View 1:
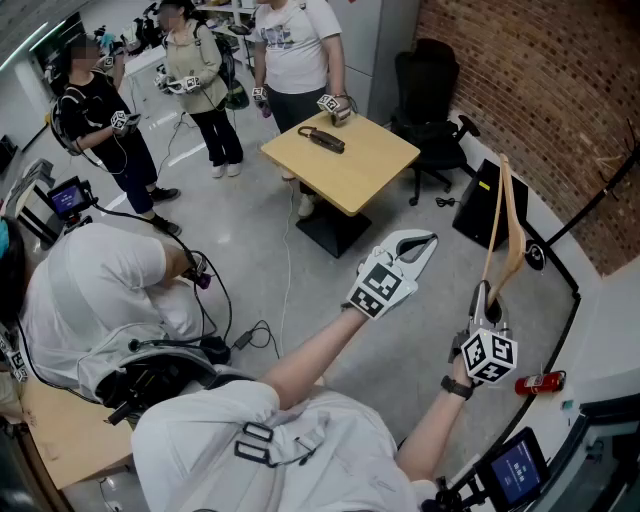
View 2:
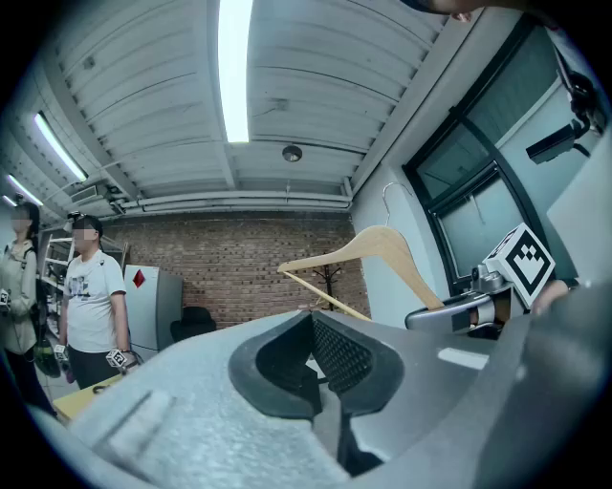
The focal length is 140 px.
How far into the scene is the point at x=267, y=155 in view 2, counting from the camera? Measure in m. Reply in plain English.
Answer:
It's roughly 1.56 meters from the lens.
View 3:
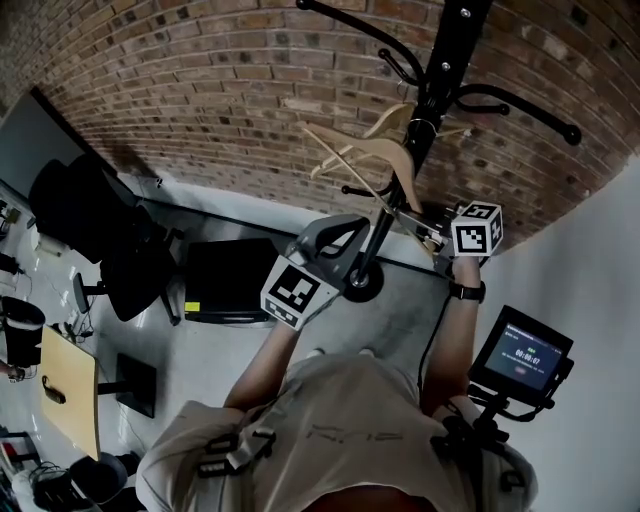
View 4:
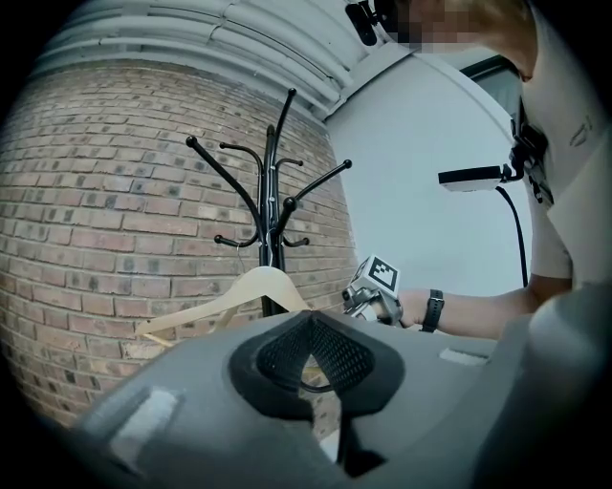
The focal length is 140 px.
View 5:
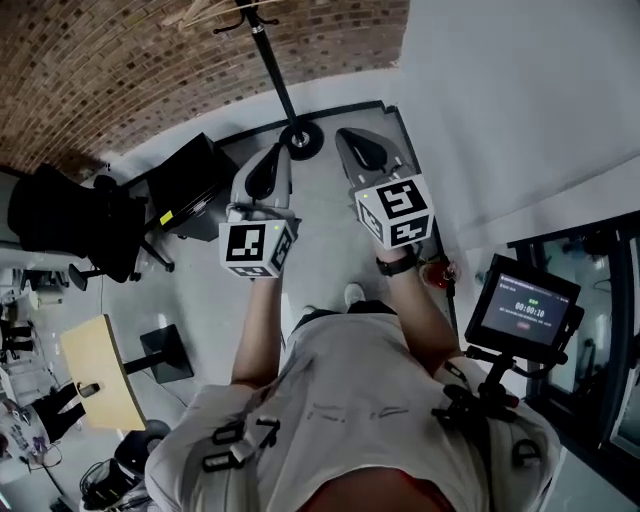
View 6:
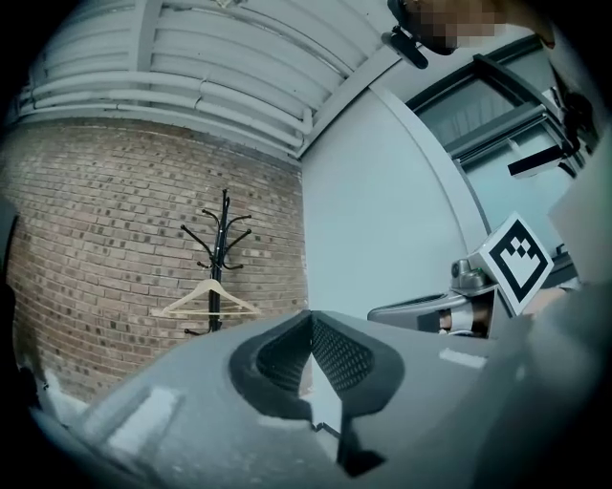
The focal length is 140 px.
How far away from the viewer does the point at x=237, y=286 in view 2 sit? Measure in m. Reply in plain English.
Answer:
Somewhere near 1.67 meters.
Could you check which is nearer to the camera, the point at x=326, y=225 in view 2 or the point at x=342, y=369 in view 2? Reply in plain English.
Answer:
The point at x=342, y=369 in view 2, I think.
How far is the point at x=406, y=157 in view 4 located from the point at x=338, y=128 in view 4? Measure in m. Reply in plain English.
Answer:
My estimate is 0.68 meters.
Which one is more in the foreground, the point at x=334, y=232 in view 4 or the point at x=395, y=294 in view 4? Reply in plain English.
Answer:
Should be the point at x=395, y=294 in view 4.
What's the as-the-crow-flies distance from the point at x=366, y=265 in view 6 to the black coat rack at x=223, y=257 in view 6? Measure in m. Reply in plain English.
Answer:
Around 0.75 meters.
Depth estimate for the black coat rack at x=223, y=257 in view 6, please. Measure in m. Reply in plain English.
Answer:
It's 0.64 meters away.
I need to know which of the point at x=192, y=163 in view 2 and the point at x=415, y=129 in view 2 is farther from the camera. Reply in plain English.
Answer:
My answer is the point at x=192, y=163 in view 2.
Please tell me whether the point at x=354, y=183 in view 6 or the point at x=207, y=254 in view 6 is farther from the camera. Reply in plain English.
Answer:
The point at x=354, y=183 in view 6.
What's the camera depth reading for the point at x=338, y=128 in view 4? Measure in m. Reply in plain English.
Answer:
1.03 meters, roughly.
